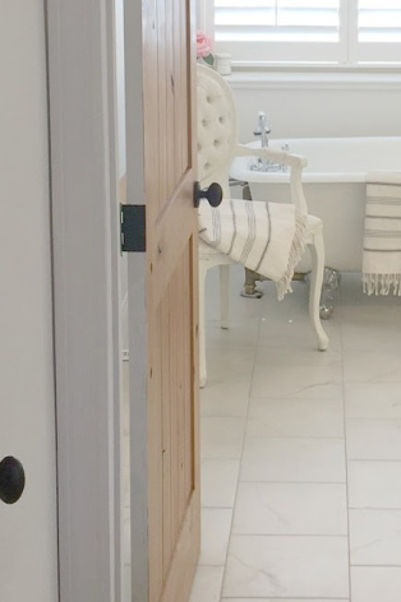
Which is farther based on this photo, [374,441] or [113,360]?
[374,441]

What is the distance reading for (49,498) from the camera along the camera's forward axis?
259 centimetres

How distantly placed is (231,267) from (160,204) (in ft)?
12.4

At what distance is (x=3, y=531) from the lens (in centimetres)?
219

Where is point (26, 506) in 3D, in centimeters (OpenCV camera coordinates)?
(-30, 35, 239)

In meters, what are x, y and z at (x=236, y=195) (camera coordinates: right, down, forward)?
(0.17, -0.50, 6.42)

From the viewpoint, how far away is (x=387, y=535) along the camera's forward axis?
3960 mm

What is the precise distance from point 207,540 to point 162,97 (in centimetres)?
152

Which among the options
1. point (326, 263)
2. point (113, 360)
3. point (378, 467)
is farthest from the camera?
point (326, 263)

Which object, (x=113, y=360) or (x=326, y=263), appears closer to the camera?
(x=113, y=360)

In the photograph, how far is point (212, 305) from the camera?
6.19 m

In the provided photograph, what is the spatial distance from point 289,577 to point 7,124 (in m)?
1.95

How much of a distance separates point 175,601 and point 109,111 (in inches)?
50.9

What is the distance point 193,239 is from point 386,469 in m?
1.37

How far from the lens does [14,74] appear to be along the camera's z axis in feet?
7.16

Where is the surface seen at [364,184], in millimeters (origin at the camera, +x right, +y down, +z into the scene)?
(693, -492, 5687)

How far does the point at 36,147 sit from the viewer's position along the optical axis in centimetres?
238

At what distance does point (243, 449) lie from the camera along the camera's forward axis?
458 cm

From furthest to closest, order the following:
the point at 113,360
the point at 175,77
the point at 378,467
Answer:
the point at 378,467, the point at 175,77, the point at 113,360

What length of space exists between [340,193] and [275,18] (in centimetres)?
139

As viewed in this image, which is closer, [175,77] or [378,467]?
[175,77]

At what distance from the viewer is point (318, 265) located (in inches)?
220

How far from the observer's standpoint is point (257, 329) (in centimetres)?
583
